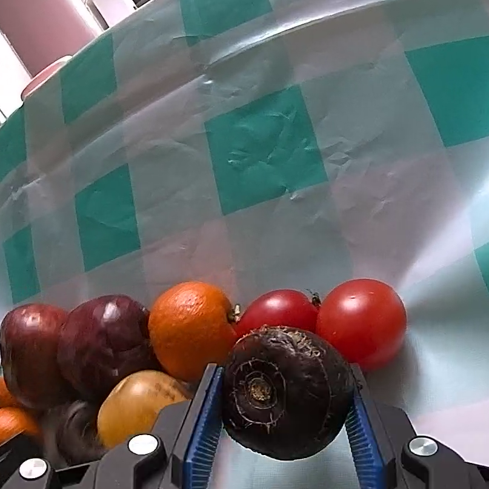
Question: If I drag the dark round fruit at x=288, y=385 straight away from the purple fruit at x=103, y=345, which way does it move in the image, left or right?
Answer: right

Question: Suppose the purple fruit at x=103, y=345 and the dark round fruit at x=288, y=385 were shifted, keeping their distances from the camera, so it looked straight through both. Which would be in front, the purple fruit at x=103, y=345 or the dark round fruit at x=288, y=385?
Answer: the dark round fruit

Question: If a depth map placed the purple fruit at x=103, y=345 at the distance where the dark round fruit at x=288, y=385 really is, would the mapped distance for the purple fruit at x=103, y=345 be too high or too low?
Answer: too low

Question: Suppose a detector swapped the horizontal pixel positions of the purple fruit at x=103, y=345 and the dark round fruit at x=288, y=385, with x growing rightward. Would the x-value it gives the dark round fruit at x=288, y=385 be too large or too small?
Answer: too small

